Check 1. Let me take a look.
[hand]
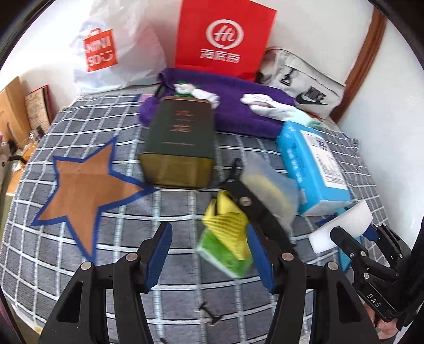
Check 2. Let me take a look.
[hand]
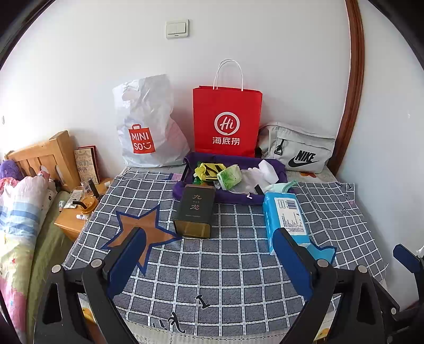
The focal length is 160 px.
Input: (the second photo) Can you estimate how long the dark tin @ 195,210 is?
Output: 5 inches
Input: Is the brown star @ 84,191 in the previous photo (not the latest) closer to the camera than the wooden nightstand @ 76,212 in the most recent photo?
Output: Yep
